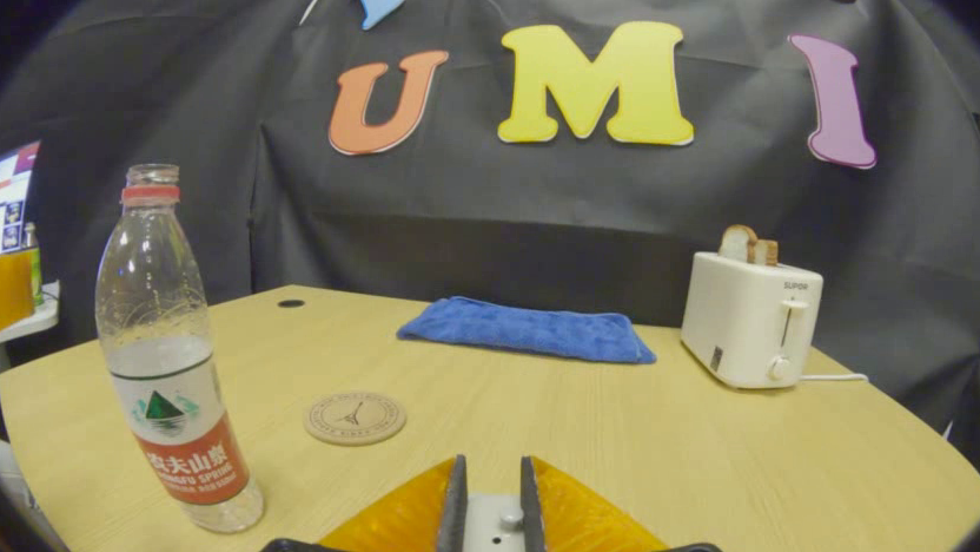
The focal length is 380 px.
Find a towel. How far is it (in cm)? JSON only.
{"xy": [530, 329], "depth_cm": 53.8}
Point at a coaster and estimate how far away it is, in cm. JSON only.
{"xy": [355, 416], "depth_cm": 29.2}
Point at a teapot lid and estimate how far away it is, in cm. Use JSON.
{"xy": [494, 538], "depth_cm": 8.9}
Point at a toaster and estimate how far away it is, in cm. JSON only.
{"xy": [750, 320], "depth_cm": 36.0}
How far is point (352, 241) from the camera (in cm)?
79.6
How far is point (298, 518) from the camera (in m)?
0.16
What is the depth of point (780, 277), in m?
0.33
